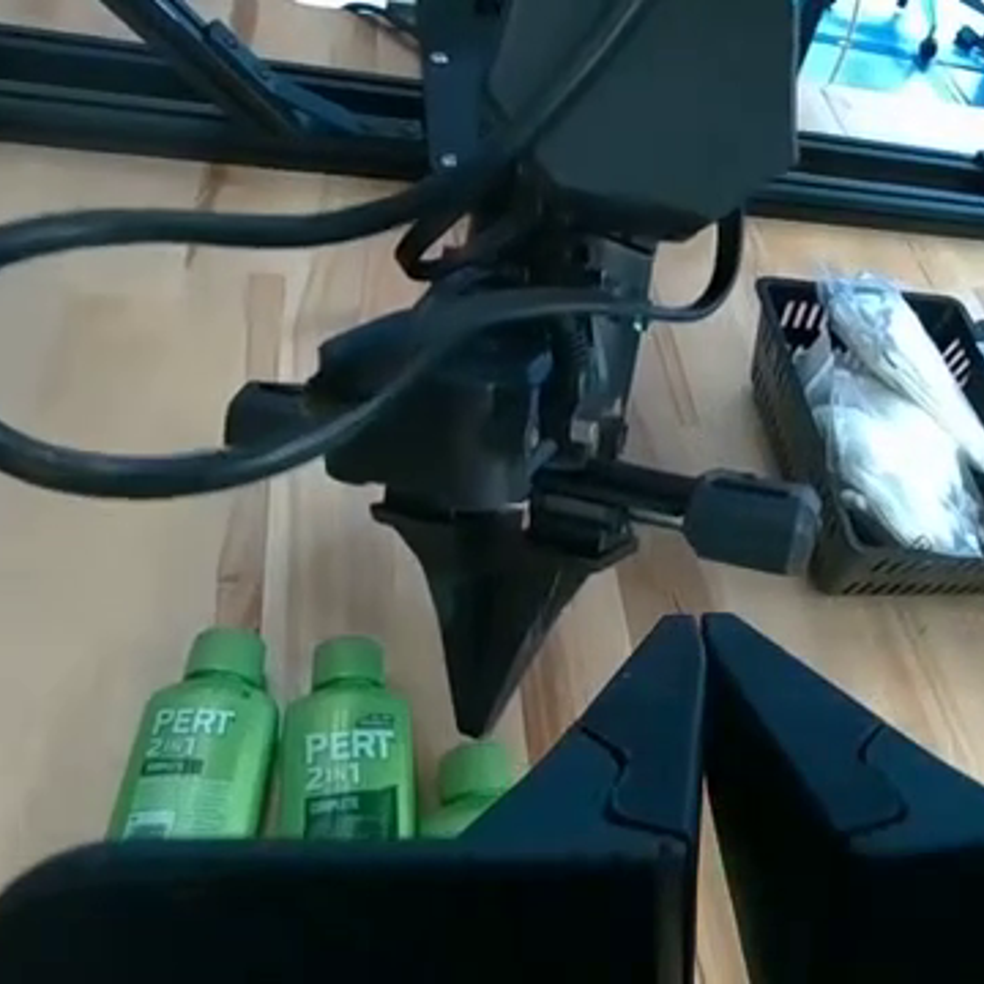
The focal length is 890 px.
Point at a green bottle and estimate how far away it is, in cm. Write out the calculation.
Location: (206, 736)
Endpoints: (139, 726), (271, 750)
Apparent size = sqrt((271 - 139)^2 + (750 - 726)^2) = 134 px
Actual size: about 3.7 cm
Distance = focal length * actual size / apparent size = 890 * 3.7 / 134 = 24.6 cm
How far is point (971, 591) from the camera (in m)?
0.382
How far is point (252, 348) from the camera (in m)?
0.381
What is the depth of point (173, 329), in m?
0.376
